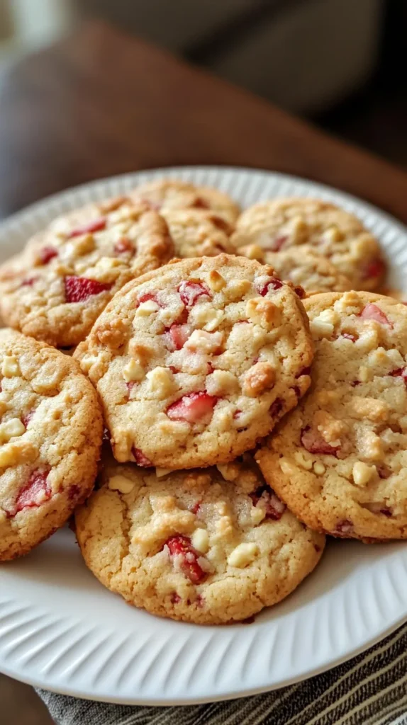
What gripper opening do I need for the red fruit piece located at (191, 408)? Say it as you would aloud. eight millimetres
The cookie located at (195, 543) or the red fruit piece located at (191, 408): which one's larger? the cookie
